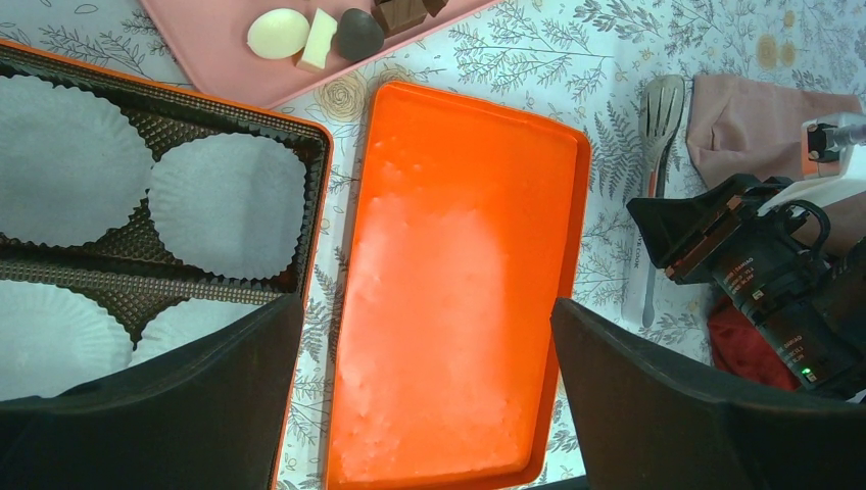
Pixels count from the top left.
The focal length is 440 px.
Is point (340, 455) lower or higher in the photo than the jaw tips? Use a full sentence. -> In the photo, point (340, 455) appears lower than the jaw tips.
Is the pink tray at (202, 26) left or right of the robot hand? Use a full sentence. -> Horizontally, the pink tray at (202, 26) is offset from the gripper to the left.
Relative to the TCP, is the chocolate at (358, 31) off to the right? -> no
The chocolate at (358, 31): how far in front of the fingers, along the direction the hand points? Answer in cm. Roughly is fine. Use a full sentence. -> In the pointing direction, the distance still to close between the jaws and the chocolate at (358, 31) is 22 cm.
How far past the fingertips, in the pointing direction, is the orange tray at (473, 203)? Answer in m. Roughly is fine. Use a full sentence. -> Along where the gripper points, the separation between its tips and the orange tray at (473, 203) is 0.18 m.
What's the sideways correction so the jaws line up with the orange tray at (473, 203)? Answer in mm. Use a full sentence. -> Measured left/right from the fingertips, the orange tray at (473, 203) sits 33 mm right.
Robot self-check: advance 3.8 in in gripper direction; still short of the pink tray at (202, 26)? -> yes
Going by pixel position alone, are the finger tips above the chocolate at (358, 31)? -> No.
